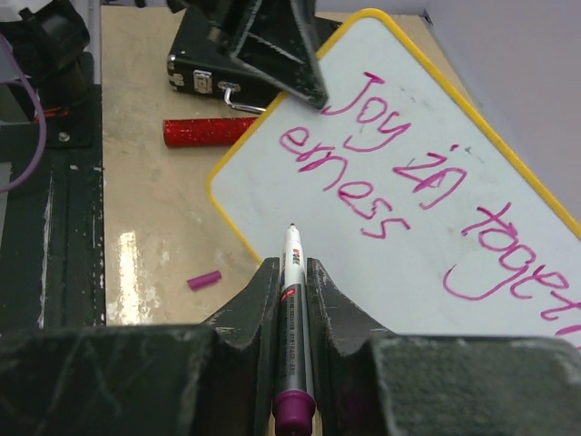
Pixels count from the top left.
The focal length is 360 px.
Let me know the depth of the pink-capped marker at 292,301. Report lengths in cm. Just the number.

11.8

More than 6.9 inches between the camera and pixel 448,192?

Yes

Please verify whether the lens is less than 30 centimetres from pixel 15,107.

No

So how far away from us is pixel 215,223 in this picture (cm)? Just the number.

49.6

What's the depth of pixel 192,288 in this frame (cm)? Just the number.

44.5

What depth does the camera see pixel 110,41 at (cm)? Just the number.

62.4

